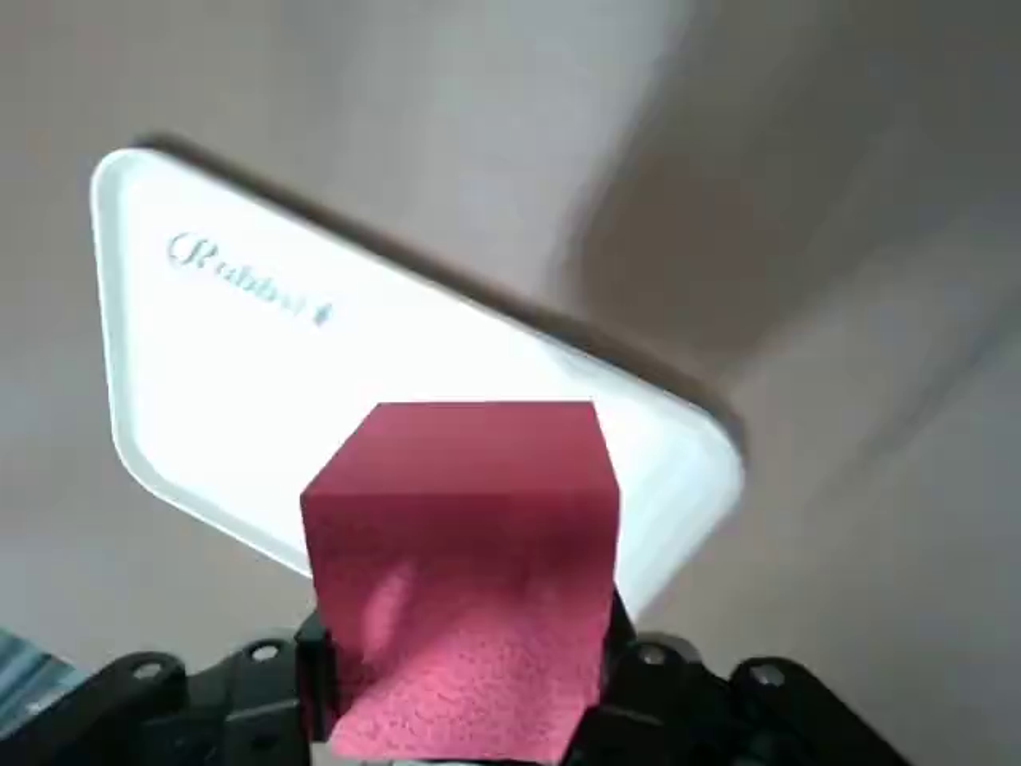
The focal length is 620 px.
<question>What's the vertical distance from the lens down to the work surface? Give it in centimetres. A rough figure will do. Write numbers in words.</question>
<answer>twenty-two centimetres</answer>
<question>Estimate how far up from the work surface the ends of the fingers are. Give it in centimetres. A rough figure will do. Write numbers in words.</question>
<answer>twelve centimetres</answer>
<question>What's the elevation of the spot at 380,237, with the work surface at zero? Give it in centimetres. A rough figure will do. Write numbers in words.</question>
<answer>zero centimetres</answer>
